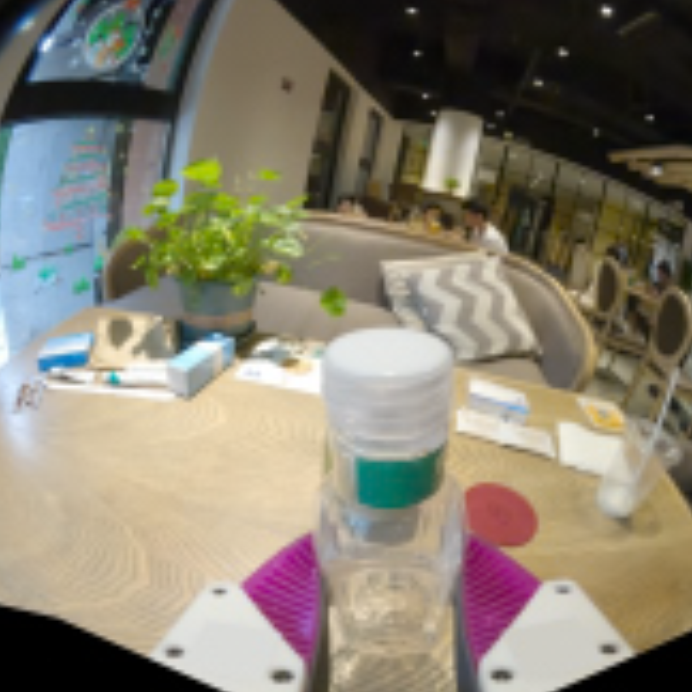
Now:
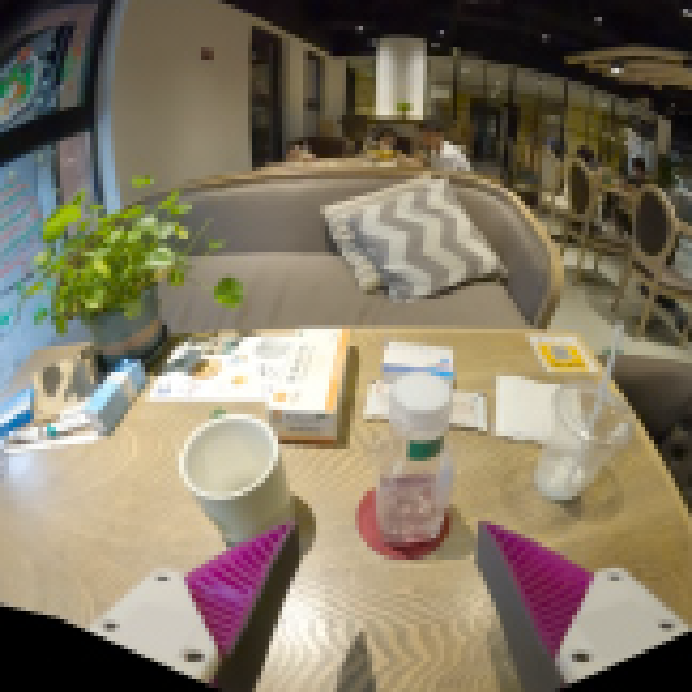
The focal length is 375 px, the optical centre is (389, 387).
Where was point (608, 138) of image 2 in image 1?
[637, 241]
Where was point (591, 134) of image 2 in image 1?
[621, 235]
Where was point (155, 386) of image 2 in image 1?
[243, 368]
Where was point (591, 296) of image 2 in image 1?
[604, 392]
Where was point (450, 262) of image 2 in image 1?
[495, 334]
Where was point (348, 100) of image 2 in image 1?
[397, 167]
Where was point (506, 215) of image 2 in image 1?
[547, 300]
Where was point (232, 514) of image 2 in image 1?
hidden
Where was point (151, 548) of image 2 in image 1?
[241, 510]
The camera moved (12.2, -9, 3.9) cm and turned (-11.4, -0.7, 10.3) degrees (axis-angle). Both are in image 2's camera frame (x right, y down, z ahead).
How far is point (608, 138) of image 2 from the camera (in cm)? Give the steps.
In image 1: (637, 241)
Lens distortion: too large to triangulate
Estimated depth ≈ 435.3 cm
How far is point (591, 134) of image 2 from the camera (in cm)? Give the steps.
In image 1: (621, 235)
Lens distortion: too large to triangulate
Estimated depth ≈ 439.7 cm
